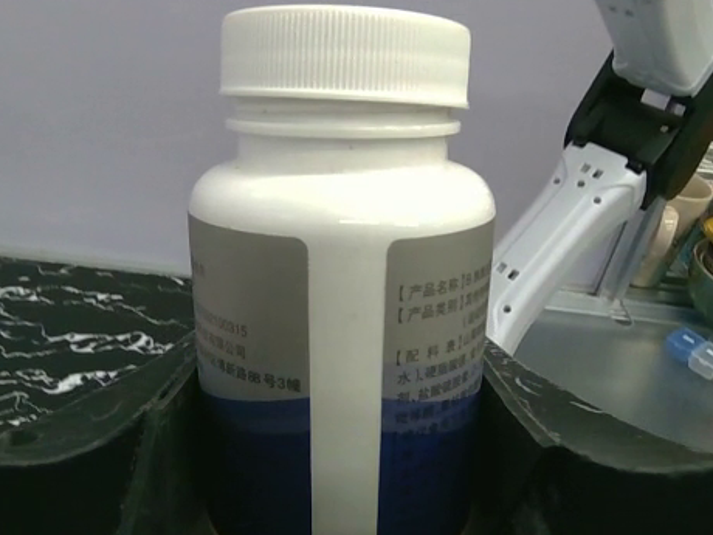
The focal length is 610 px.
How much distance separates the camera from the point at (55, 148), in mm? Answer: Its depth is about 692 millimetres.
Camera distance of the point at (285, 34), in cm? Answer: 7.9 centimetres, roughly.
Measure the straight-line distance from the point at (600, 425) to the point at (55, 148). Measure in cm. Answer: That's roughly 73.8 centimetres.
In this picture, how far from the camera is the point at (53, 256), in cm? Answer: Roughly 71.2 centimetres.
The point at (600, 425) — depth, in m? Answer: I'd say 0.084 metres.
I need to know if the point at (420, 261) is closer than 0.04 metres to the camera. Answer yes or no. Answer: no
